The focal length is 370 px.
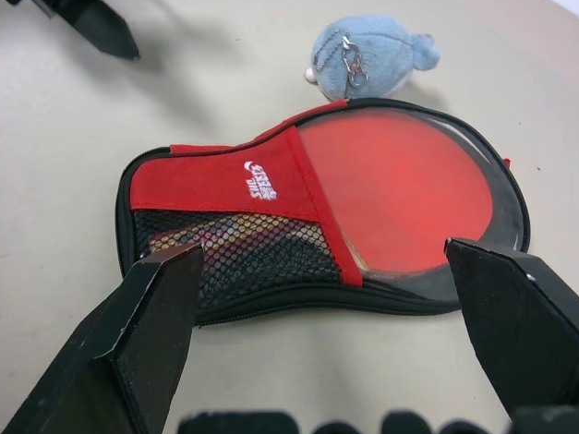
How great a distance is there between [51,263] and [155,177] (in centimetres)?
7.6

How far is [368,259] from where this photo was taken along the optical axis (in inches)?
7.87

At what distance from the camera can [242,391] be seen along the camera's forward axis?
172 mm

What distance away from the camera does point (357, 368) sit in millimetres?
187

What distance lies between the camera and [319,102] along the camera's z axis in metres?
0.300

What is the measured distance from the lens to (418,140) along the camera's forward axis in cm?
26.2

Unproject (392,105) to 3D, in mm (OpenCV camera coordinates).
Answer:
(76, -83, 272)

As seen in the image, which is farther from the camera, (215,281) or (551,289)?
(215,281)

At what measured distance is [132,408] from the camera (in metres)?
0.061

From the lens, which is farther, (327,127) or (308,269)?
(327,127)

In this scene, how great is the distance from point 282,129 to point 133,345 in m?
0.190

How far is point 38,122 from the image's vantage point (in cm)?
24.4

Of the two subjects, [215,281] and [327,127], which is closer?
[215,281]

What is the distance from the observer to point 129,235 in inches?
6.65

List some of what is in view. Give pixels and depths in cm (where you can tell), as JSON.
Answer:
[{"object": "small blue-grey plush charm", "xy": [370, 57], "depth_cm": 25.0}, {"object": "table tennis paddle", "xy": [412, 194]}]

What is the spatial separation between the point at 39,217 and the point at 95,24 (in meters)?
0.132

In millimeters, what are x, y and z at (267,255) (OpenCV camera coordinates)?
(-10, 18, 170)

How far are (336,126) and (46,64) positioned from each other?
0.744 ft
